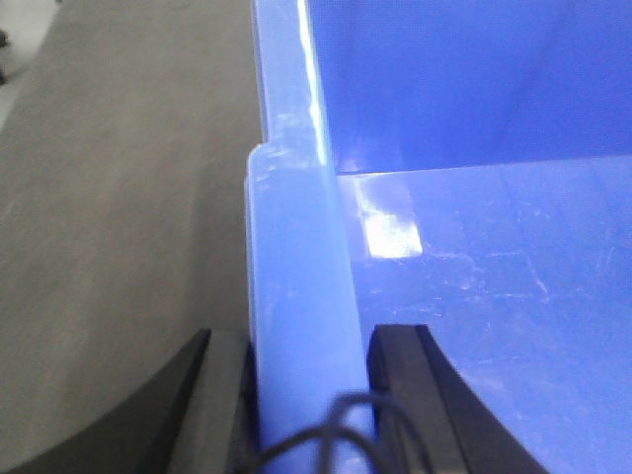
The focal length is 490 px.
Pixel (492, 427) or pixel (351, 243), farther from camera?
pixel (351, 243)
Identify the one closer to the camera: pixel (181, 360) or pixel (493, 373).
pixel (181, 360)
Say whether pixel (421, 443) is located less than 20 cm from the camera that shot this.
yep
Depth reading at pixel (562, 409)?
26.3 cm
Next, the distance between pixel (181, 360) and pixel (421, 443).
4.8 cm
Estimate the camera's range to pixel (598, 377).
27.2 cm
